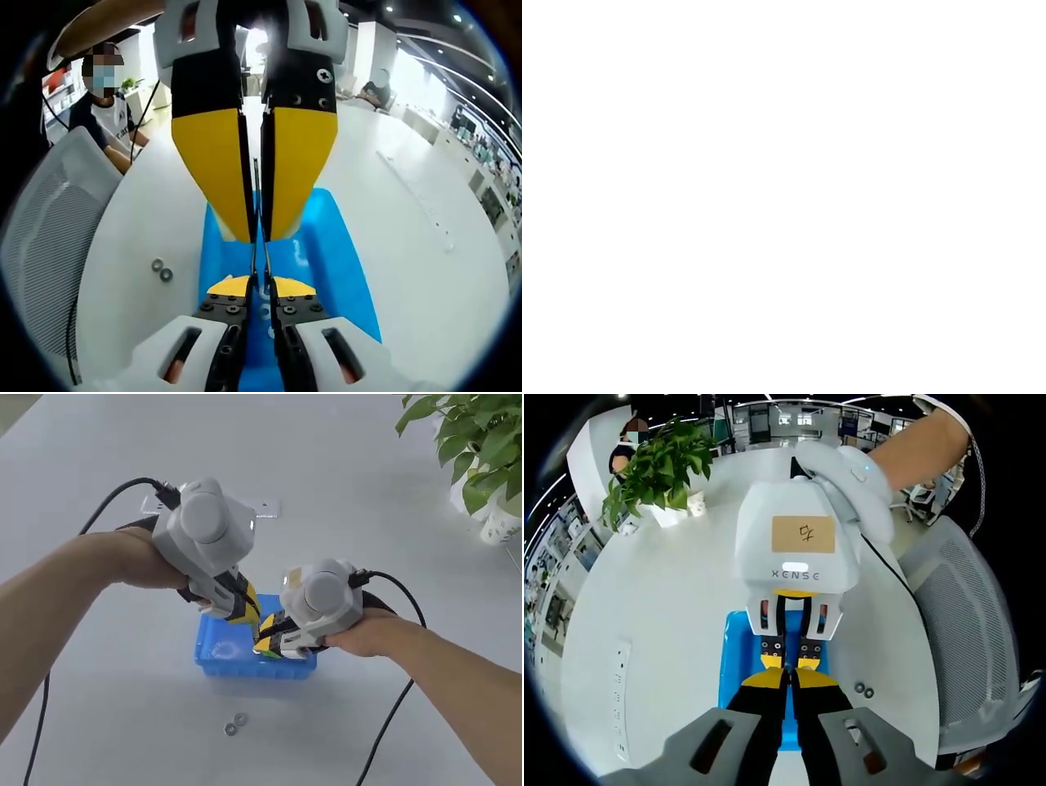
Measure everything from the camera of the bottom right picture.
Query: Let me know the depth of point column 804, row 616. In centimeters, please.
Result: Roughly 15.4 centimeters.
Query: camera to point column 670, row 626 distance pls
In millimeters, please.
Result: I'd say 253 millimeters.
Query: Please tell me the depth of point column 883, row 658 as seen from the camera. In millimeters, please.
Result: Estimated at 218 millimeters.
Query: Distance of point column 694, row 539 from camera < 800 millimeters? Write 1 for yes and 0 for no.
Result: 1
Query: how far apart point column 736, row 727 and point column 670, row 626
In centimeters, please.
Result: That's roughly 28.3 centimeters.
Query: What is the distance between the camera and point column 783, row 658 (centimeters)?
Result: Around 16.0 centimeters.
